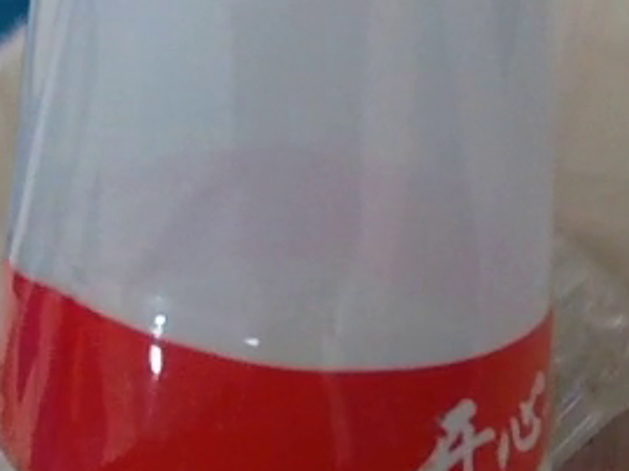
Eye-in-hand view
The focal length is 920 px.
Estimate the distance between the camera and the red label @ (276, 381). It's about 59 mm away.
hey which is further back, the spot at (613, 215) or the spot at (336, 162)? The spot at (613, 215) is more distant.
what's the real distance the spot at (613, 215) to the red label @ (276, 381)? Straight line: 225 mm.
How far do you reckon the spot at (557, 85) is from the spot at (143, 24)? Somewhere around 170 mm.
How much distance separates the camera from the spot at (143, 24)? About 63 mm from the camera.
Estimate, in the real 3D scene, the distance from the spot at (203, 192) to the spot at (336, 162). Just about 9 mm.
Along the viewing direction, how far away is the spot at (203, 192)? 61 mm.
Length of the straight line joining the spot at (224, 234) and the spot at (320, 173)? Approximately 8 mm.
